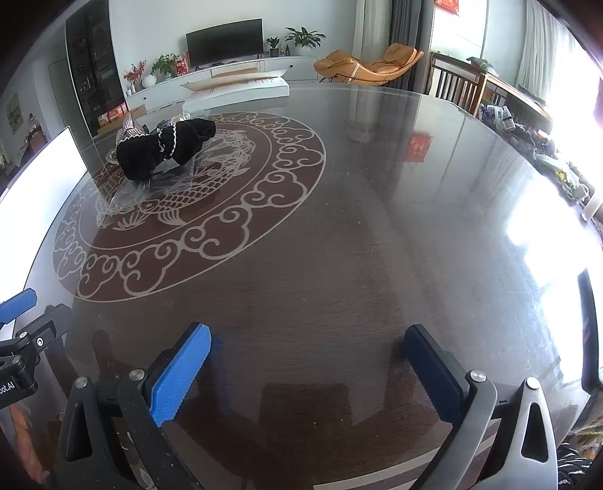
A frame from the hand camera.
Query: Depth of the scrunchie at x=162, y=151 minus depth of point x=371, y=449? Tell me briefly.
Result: Looks like 8.9 centimeters.
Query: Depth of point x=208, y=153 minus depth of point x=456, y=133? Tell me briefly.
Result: Looks like -7.3 centimeters.
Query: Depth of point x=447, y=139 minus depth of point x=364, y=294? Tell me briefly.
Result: Looks like 14.7 centimeters.
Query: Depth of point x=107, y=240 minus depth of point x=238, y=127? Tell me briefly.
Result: Looks like -11.5 centimeters.
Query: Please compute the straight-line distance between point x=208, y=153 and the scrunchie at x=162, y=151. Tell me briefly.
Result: My estimate is 6.6 centimeters.
